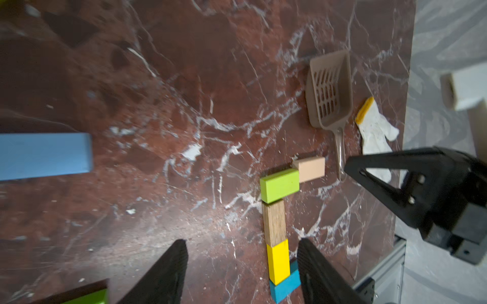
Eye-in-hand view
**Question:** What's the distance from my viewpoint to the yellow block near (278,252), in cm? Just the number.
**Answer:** 24.7

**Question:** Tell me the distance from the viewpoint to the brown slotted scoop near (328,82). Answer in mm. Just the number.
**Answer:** 281

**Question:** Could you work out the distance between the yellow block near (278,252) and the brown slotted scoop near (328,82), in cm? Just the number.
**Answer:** 26.2

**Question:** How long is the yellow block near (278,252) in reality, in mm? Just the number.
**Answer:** 59

